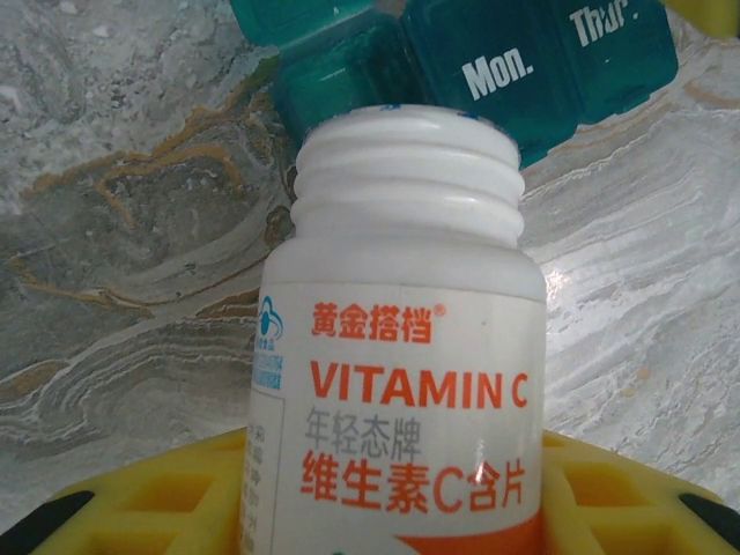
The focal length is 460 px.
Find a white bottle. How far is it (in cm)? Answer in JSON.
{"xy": [399, 346], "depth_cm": 5.6}
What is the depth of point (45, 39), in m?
0.091
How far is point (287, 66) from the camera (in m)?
0.085
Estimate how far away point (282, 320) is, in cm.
6.2
